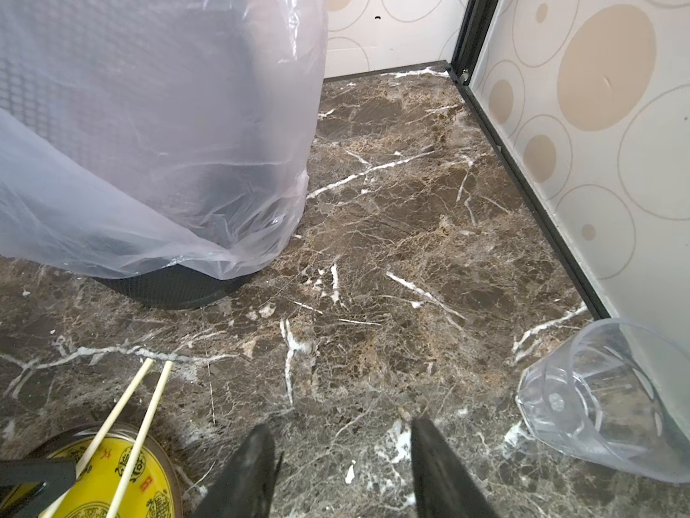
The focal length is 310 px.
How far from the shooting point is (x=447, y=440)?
25.2cm

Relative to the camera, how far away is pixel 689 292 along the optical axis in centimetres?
28.1

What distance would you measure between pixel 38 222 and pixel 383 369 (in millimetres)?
245

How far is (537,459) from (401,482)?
109 mm

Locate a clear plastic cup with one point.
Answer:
[612, 402]

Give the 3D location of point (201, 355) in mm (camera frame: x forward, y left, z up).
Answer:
(283, 130, -81)

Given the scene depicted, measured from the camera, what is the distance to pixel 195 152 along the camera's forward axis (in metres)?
0.157

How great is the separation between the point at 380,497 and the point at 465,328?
0.150 meters

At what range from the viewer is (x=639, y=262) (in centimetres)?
31.9

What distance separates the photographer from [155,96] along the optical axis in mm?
128

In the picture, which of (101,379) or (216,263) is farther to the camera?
(101,379)

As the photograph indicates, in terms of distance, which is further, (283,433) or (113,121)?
(283,433)

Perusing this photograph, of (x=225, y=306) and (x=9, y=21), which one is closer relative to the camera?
(x=9, y=21)

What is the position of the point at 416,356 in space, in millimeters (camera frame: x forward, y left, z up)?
(282, -64, -82)

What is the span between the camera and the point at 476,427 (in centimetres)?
25.7

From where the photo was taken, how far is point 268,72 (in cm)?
15.1

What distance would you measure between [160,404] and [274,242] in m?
0.161

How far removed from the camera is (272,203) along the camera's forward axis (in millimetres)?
249
